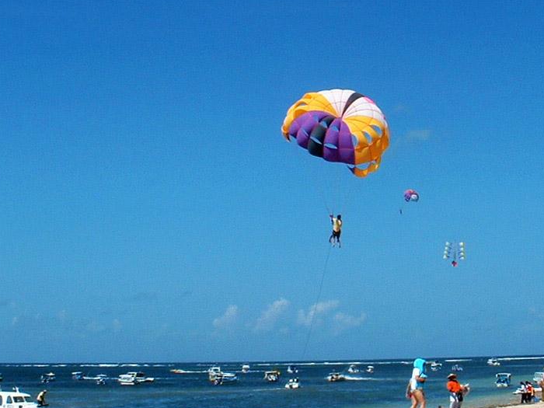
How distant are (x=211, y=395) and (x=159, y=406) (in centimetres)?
1230

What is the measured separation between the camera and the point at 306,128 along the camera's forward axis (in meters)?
19.9

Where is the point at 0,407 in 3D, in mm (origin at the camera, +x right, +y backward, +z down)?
(-12724, -38527, 9533)

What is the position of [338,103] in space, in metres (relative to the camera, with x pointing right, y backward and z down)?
(1.68, -20.40, -2.54)

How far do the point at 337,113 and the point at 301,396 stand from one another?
41.8 meters

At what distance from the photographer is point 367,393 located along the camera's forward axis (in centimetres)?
6147

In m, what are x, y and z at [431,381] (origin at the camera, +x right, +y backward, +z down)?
(15.64, -79.28, 17.38)

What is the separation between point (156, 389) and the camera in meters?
76.3

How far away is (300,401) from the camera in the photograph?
174 ft

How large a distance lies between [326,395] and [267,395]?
15.7 ft

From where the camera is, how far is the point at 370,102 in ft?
67.0

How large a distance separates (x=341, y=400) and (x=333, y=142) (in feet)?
119

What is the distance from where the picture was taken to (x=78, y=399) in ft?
199

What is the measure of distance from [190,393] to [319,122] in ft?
169

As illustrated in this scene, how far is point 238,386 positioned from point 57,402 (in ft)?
83.5

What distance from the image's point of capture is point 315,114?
65.9 ft

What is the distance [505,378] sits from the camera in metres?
68.2

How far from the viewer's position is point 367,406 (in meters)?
45.3
